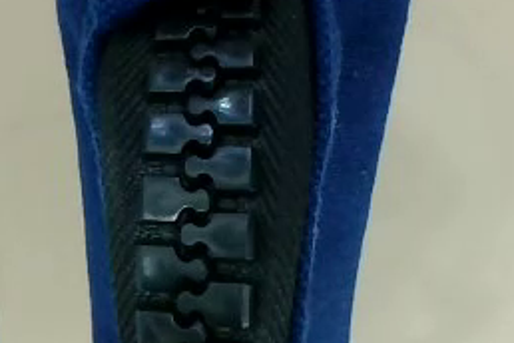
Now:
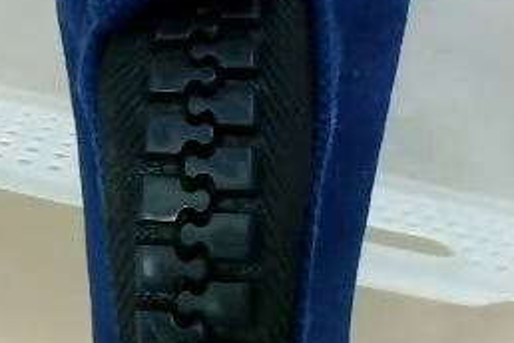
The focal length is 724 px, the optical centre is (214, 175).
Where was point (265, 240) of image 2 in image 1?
on the gripper
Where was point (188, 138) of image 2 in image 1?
moved
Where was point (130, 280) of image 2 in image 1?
on the gripper
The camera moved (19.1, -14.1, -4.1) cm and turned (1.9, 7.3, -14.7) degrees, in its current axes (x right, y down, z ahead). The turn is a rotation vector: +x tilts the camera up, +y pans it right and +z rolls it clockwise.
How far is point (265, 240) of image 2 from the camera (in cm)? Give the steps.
In image 1: it moves with the camera, so can't triangulate
Depth ~ 8.0 cm
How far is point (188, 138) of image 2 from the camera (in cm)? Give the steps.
In image 1: it moved, so can't triangulate
Depth ~ 8.0 cm
